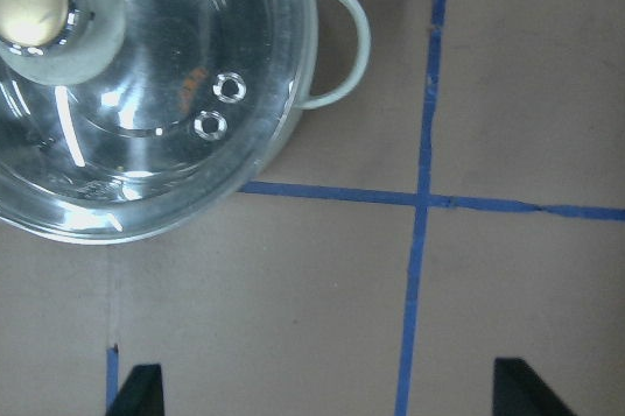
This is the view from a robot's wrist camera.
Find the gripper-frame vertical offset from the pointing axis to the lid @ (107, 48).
Up by 11.1 cm.
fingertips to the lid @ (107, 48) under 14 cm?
Nope.
